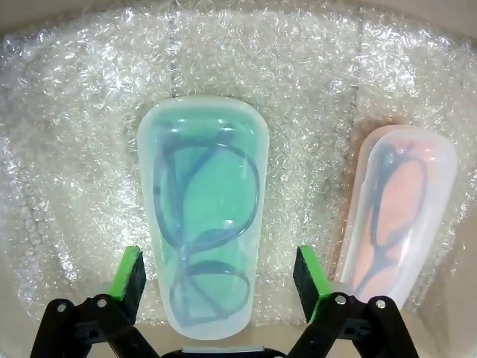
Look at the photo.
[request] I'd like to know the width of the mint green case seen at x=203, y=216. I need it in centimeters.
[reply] It's about 6.8 cm across.
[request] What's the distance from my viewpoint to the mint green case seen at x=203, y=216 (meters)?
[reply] 0.132 m, roughly.
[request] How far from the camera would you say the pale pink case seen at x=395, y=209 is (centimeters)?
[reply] 13.3 cm or so.
